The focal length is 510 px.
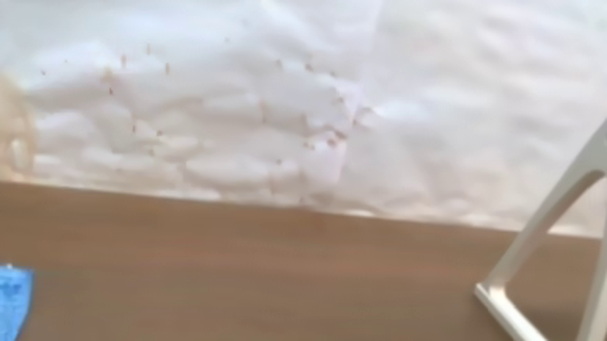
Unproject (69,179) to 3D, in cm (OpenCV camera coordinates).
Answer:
(-26.9, 1.1, 59.9)

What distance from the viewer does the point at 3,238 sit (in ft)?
1.577

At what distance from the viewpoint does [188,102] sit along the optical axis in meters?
0.601

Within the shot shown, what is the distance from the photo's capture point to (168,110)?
599 mm

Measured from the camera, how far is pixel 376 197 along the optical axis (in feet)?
2.337

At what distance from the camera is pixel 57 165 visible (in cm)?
58.9

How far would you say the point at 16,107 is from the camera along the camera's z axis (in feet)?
1.830

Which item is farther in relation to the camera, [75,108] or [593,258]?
[593,258]

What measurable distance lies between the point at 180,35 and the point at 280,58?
11.4 centimetres

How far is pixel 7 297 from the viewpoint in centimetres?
39.7

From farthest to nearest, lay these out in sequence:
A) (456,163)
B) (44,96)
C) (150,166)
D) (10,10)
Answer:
(456,163)
(150,166)
(44,96)
(10,10)

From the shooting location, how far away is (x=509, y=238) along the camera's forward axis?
758 mm

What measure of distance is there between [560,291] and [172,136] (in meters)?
0.527

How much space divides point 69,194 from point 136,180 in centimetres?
7.5

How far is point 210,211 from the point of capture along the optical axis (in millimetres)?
620

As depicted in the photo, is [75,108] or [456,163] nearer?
[75,108]

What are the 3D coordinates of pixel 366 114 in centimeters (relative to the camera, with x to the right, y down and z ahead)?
(8.3, -7.1, 66.3)

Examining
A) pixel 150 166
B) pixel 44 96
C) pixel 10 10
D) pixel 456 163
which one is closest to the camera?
pixel 10 10

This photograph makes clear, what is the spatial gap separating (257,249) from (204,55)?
0.226 metres

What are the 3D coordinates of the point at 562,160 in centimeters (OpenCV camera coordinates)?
(40.5, -1.6, 77.7)

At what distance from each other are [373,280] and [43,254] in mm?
331

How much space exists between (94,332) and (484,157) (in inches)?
22.35

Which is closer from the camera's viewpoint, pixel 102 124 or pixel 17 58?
pixel 17 58
